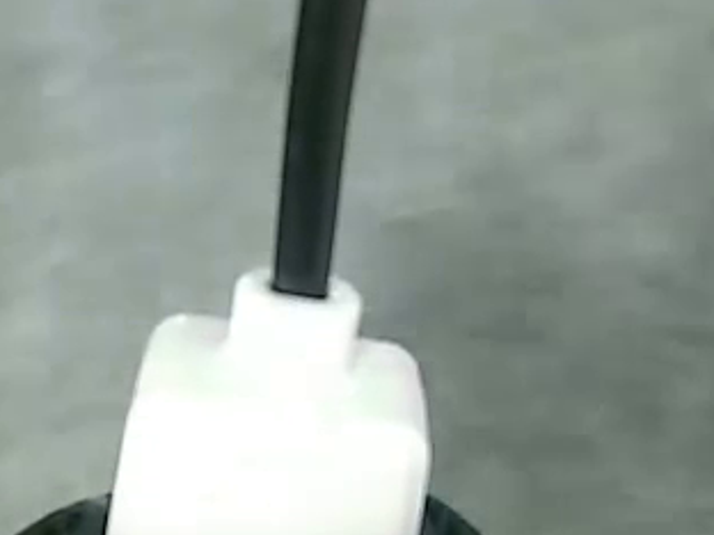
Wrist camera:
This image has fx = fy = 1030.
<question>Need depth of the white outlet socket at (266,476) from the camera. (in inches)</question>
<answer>The white outlet socket at (266,476) sits 4.3 inches from the camera.</answer>
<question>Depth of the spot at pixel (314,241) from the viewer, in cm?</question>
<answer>From the lens, the spot at pixel (314,241) is about 11.1 centimeters away.</answer>
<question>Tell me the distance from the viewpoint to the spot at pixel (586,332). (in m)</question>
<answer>The distance between the lens and the spot at pixel (586,332) is 0.185 meters.</answer>
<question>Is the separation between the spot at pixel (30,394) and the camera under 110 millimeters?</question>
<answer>No</answer>
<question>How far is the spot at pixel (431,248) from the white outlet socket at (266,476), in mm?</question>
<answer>distance from the spot at pixel (431,248) to the white outlet socket at (266,476) is roughly 75 millimeters</answer>
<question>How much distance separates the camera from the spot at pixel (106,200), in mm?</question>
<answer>The spot at pixel (106,200) sits 165 millimeters from the camera.</answer>
